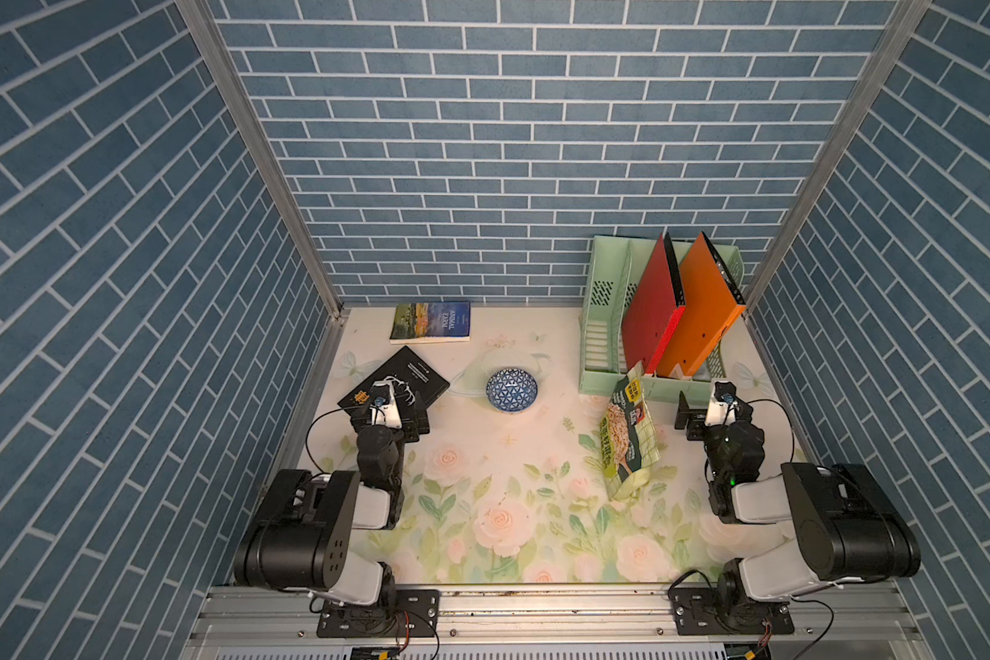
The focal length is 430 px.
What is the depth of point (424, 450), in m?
0.945
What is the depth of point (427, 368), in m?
1.055
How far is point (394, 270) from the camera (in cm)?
117.6
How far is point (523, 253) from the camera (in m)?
1.131
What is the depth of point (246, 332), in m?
0.875
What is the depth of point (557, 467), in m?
0.924
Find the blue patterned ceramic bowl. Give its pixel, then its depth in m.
(511, 390), 1.035 m
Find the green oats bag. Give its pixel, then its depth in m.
(629, 453), 0.810 m
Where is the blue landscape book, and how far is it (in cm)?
(415, 322), 117.9 cm
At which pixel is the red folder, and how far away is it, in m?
(657, 300), 0.813 m
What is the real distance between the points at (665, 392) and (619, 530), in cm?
33.1
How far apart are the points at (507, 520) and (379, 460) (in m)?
0.310
